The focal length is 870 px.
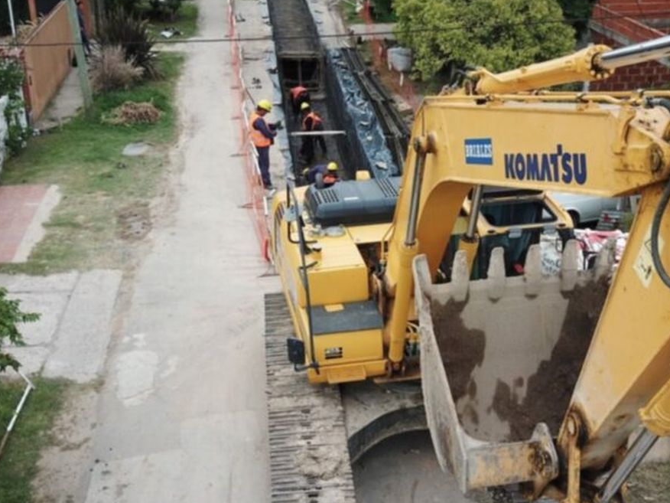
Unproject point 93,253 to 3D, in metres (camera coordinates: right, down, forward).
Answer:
(-3.46, 0.03, 12.37)

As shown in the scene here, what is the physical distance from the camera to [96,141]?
1719 cm

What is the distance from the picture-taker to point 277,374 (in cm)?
792

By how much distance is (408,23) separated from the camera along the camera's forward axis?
1818 centimetres

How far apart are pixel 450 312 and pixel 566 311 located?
2.81ft

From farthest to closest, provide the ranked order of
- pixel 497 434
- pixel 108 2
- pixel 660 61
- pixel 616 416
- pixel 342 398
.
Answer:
pixel 108 2, pixel 660 61, pixel 342 398, pixel 497 434, pixel 616 416

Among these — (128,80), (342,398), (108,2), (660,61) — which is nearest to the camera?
(342,398)

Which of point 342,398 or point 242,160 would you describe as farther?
point 242,160

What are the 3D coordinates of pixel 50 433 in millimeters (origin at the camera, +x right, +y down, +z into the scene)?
(-2757, 1761, 8337)

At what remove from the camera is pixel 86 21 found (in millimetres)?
25582

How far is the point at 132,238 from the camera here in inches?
508

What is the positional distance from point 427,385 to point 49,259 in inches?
320

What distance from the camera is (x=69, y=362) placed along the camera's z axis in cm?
958

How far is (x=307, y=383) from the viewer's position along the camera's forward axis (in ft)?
25.3

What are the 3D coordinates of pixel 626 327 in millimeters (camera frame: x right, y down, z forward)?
(1379, 359, 4117)

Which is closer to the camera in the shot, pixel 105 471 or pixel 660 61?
pixel 105 471

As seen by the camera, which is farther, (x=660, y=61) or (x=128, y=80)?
(x=128, y=80)

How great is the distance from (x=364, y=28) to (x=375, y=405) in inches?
757

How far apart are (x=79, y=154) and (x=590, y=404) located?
13.8 metres

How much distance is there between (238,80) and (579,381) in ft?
58.8

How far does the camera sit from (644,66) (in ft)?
48.4

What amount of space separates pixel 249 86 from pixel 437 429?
16.4m

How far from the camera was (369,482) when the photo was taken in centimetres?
766
